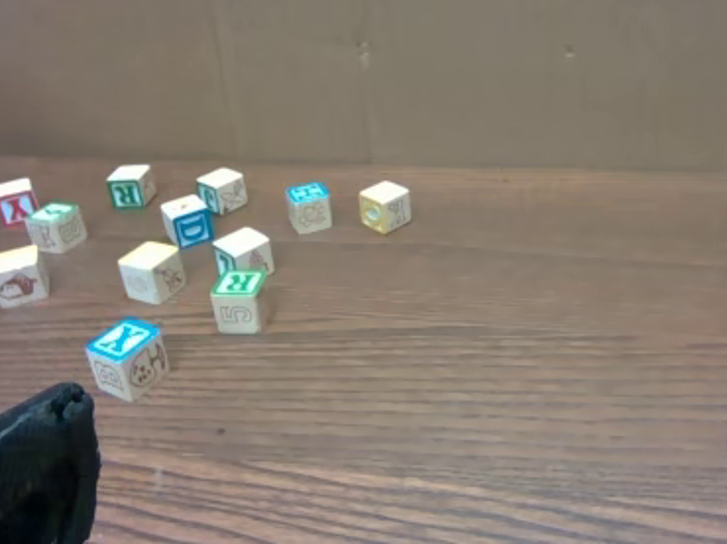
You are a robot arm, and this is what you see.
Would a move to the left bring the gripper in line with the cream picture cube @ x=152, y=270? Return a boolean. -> True
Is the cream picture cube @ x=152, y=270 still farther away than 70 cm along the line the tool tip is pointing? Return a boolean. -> False
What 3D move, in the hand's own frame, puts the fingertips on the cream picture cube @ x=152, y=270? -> Left: 19.0 cm, down: 15.9 cm, forward: 29.7 cm
